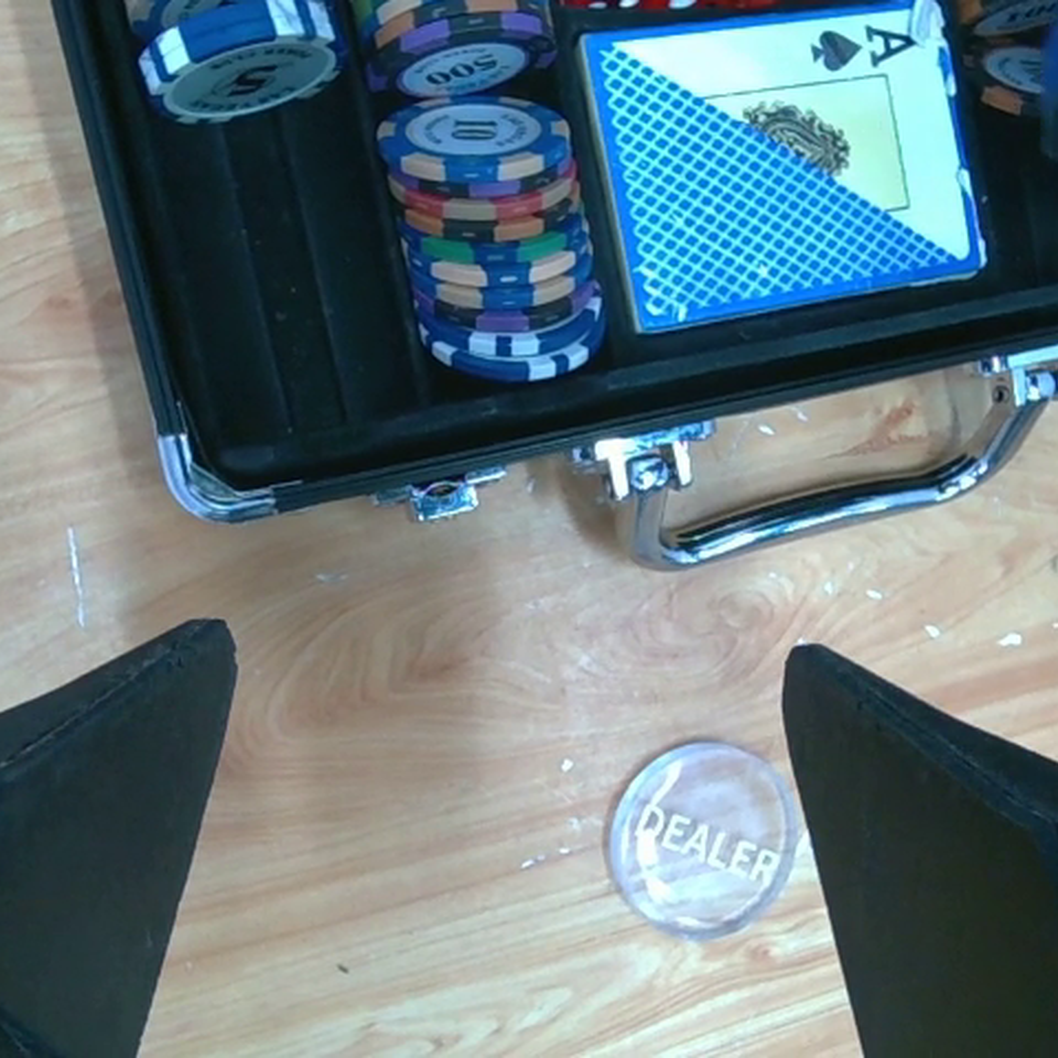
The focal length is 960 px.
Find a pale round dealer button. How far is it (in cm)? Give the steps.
Position in the image: (704, 825)
Edges: (660, 927), (747, 752)
Size in pixels = sqrt((747 - 660)**2 + (927 - 752)**2) = 195 px
Real size ~ 5.1 cm
Depth = focal length * real size / size in pixels = 960 * 5.1 / 195 = 25.1 cm
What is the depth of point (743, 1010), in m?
0.252
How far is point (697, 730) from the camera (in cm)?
24.6
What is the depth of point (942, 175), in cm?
22.3
